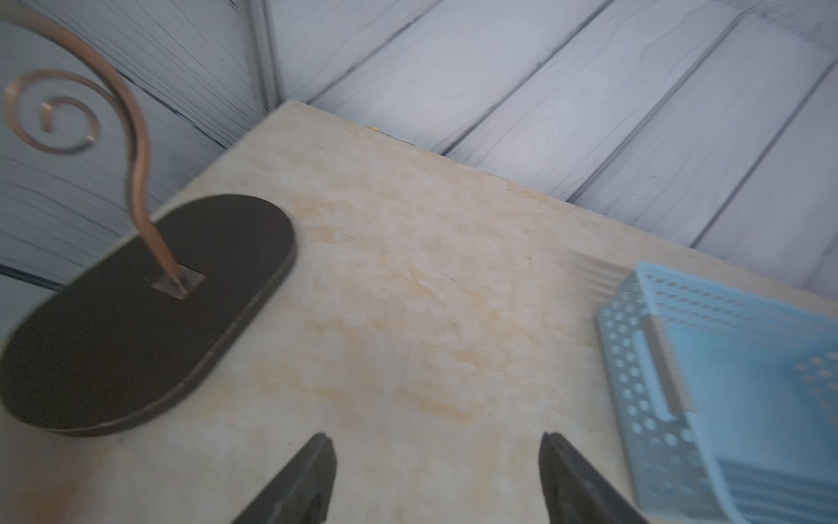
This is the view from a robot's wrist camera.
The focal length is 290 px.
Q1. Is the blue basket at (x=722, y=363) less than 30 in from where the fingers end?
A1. Yes.

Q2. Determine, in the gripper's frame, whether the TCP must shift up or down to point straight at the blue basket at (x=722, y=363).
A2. Down.

